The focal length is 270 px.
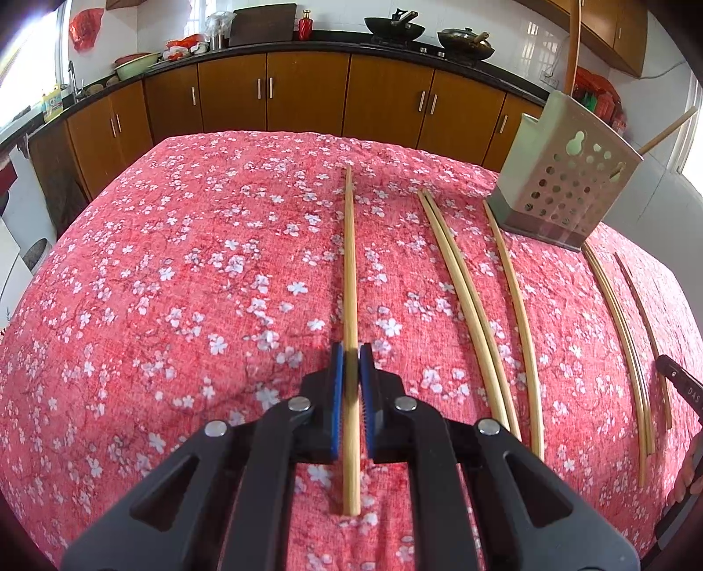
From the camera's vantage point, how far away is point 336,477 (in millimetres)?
95

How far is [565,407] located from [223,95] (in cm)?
156.4

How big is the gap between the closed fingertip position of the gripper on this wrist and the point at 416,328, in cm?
4.3

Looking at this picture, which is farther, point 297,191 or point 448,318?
point 297,191

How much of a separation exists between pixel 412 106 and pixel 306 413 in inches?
53.37

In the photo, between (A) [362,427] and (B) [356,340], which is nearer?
(A) [362,427]

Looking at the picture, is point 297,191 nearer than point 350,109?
Yes

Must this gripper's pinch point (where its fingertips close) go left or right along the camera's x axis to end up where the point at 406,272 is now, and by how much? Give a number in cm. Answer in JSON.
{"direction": "right", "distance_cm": 3.7}

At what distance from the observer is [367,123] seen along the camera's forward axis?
1.141 meters

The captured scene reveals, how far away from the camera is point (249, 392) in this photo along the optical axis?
11.4cm

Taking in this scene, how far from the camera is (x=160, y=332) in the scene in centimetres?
12.4

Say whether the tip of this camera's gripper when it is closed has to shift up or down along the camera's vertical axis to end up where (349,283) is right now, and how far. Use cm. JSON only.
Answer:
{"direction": "up", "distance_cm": 3.7}

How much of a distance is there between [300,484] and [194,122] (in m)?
1.632

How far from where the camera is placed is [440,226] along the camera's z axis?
0.664 feet

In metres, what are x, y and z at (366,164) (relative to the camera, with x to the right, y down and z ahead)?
(0.017, -0.131, 0.267)

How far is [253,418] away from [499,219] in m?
0.256

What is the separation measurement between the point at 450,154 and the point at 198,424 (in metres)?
1.484

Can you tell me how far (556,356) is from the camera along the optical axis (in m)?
0.143

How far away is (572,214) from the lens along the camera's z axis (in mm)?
197

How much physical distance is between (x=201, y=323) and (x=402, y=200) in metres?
0.189

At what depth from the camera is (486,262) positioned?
0.193 metres

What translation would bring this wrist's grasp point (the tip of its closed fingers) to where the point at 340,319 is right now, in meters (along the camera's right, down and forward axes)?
(-0.005, -0.017, 0.015)

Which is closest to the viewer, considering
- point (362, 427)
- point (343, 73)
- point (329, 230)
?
point (362, 427)

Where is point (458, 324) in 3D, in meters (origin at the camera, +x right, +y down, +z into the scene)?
(0.065, 0.022, 0.152)

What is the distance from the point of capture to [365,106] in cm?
106.8

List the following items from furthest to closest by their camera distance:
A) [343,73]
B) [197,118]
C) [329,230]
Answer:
[197,118]
[343,73]
[329,230]

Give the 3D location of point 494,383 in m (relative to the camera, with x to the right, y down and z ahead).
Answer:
(0.078, 0.052, 0.124)
